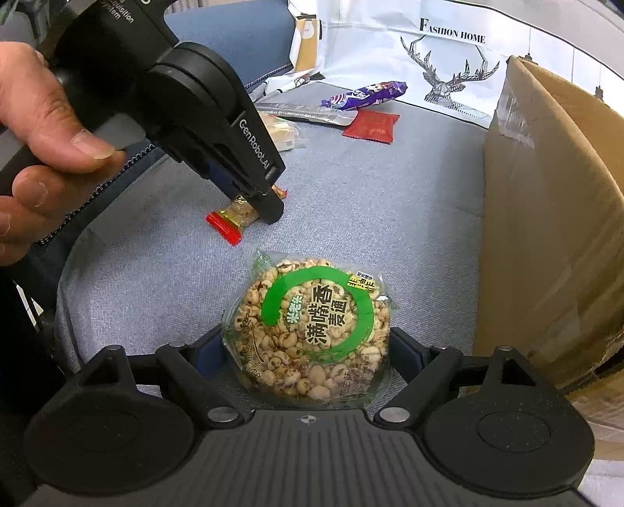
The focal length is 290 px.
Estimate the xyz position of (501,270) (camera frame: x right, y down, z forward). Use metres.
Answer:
(0.120, 0.005, 0.153)

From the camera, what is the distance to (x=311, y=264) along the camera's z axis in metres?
0.13

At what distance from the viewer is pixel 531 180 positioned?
13.2cm

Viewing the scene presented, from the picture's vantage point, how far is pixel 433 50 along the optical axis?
1.295 feet

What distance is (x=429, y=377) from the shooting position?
7.2 centimetres

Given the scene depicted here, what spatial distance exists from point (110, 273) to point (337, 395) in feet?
0.66

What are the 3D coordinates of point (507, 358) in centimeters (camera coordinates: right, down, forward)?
(6.5, 3.2, 7.5)

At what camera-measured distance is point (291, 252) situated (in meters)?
0.21

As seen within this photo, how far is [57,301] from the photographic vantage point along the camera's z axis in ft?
0.57

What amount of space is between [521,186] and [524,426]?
16.3 cm

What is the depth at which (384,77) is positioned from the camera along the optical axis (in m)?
0.44

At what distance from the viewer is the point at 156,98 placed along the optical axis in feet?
0.28

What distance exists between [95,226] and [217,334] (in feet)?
0.67

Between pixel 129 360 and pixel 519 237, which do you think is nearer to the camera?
pixel 129 360

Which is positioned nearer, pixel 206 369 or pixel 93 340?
pixel 206 369

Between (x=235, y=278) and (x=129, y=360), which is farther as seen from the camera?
(x=235, y=278)

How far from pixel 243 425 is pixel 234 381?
89 millimetres

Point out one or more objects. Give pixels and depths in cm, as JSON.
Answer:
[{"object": "round puffed-grain cake pack", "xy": [312, 327], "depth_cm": 11.2}, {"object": "deer-print pillow", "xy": [449, 78], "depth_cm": 40.7}]
